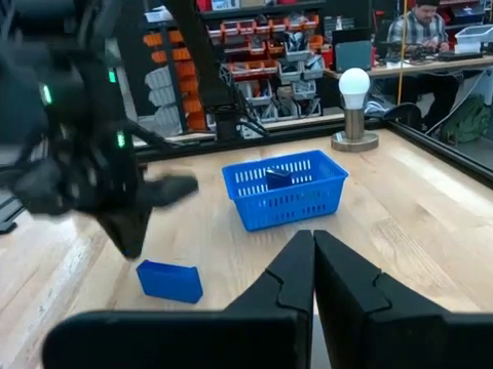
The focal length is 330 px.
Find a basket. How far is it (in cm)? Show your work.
Position in the image: (269, 208)
Endpoints: (233, 199), (346, 177)
Size in the image = √((346 − 233)² + (199 − 177)²) = 115 px
Actual size ≈ 14.6 cm
Depth = focal length × actual size ÷ size in the image = 330 × 14.6 ÷ 115 = 41.9 cm
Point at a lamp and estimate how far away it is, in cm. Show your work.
Position in the image: (353, 139)
Endpoints: (355, 68), (355, 152)
Size in the image = 152 − 68 = 84 px
Actual size ≈ 16.2 cm
Depth = focal length × actual size ÷ size in the image = 330 × 16.2 ÷ 84 = 63.6 cm
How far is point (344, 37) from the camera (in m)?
2.205
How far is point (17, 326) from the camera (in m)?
0.319
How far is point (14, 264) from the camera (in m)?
0.414
